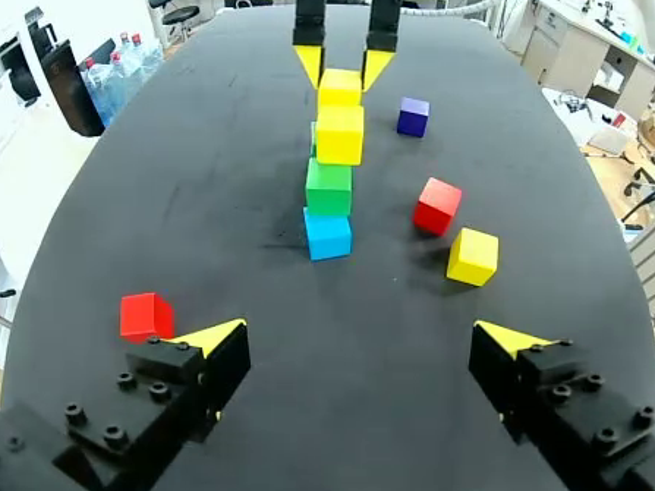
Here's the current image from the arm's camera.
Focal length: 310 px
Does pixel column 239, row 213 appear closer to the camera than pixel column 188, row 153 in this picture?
Yes.
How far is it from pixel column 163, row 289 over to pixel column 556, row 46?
212.8 cm.
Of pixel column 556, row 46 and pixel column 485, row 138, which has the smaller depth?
Pixel column 485, row 138.
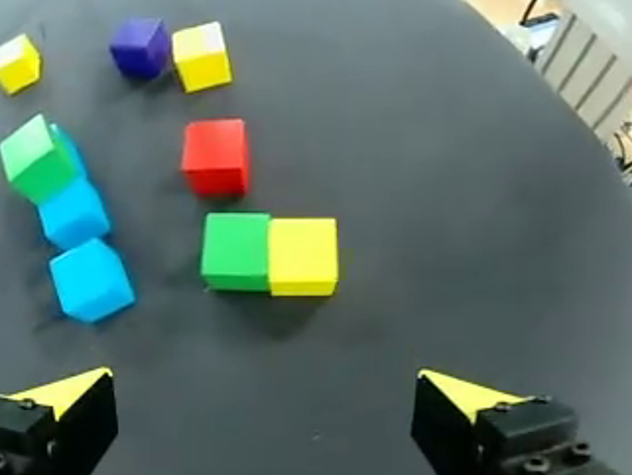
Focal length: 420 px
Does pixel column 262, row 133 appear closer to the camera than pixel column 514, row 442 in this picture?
No.
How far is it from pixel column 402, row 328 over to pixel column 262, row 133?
13.9 cm.
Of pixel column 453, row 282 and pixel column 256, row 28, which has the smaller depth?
Pixel column 453, row 282.
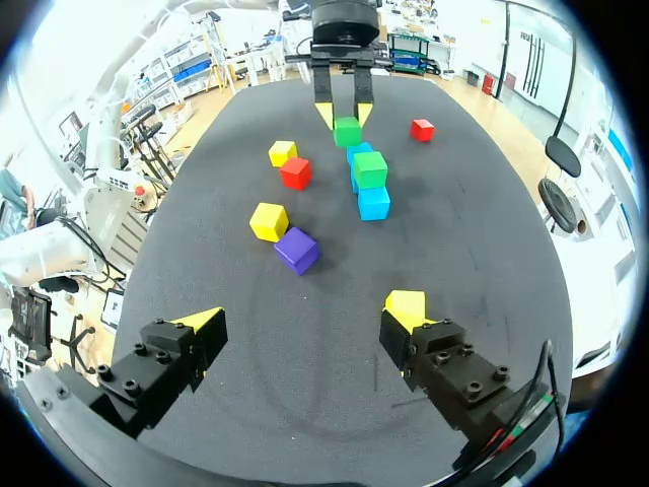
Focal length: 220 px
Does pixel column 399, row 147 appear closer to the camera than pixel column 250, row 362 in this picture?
No.
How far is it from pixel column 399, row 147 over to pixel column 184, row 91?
495.4 cm.
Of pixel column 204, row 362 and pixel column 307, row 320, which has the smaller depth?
Pixel column 204, row 362.
